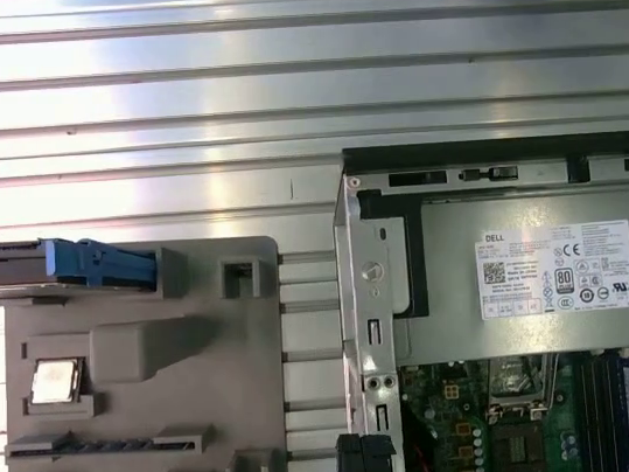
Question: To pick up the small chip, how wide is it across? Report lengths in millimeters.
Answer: 34

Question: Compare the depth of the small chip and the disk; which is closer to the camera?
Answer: disk

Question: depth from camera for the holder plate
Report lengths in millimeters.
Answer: 235

